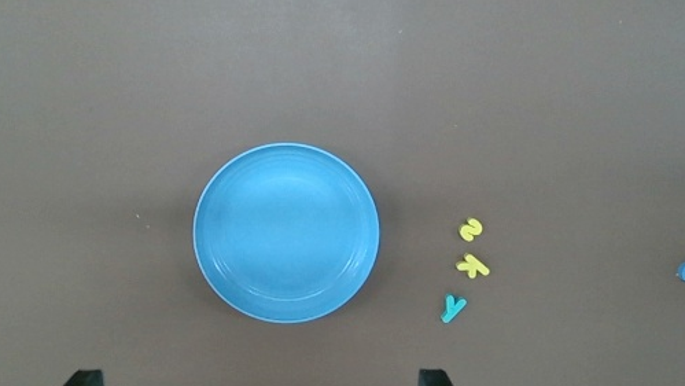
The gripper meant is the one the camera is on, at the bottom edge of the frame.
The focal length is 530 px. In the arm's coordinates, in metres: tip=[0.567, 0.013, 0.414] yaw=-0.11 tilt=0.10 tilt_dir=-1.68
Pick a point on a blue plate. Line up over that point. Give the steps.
Blue plate: pixel (287, 232)
Spot straight below the gripper: (287, 166)
Offset right in the image ≈ -0.001 m
Offset up in the image ≈ -0.074 m
Image right, in the arm's axes = (cos(yaw), sin(yaw)) = (cos(-0.11), sin(-0.11)) = (0.994, -0.110)
Image up, in the arm's axes = (-sin(yaw), cos(yaw)) = (0.110, 0.994)
Move = offset right × image right + offset up × image up = -0.001 × (0.994, -0.110) + (-0.074) × (0.110, 0.994) = (-0.009, -0.073) m
Target = tip + move = (0.567, 0.013) + (-0.009, -0.073) = (0.558, -0.060) m
Length of the move = √((-0.009)² + (-0.073)²) = 0.074 m
Lined up to begin with (within 0.02 m)? 0.074 ≥ 0.02, so no
